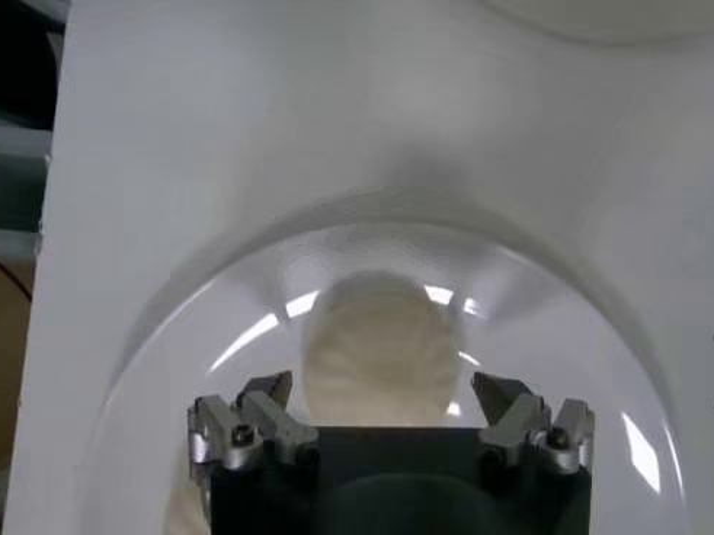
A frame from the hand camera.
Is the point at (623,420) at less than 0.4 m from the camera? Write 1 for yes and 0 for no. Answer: 1
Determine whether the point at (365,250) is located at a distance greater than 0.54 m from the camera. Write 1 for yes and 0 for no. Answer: 0
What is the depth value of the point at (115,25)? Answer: Roughly 0.269 m
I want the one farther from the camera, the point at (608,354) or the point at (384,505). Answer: The point at (608,354)
